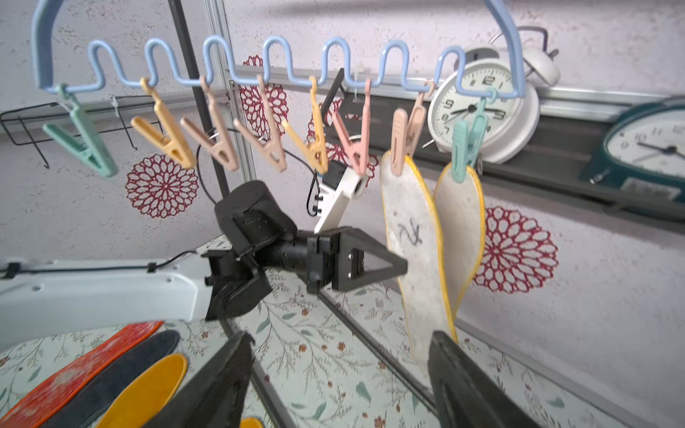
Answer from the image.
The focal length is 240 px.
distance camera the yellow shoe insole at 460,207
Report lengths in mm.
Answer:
It's roughly 234mm from the lens.
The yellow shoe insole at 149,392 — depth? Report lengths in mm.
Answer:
The yellow shoe insole at 149,392 sits about 397mm away.
